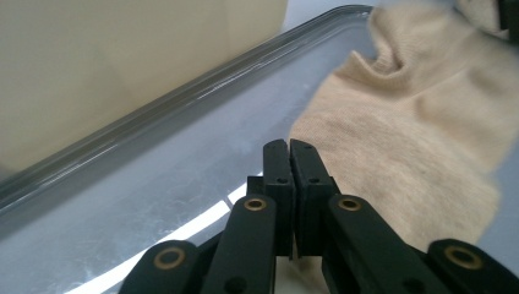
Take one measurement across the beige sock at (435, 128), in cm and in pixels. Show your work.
Actual size ≈ 8.2 cm
Edge pixels: (343, 65), (494, 169)
Size in pixels = √((494 − 343)² + (169 − 65)²) = 183 px
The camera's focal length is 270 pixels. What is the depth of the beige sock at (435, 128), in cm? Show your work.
Depth = focal length × actual size ÷ size in pixels = 270 × 8.2 ÷ 183 = 12.1 cm
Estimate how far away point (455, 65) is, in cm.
14.3
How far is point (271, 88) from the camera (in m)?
0.148
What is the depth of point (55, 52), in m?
0.090
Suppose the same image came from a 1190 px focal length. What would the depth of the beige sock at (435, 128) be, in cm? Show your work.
Depth = focal length × actual size ÷ size in pixels = 1190 × 8.2 ÷ 183 = 53.3 cm
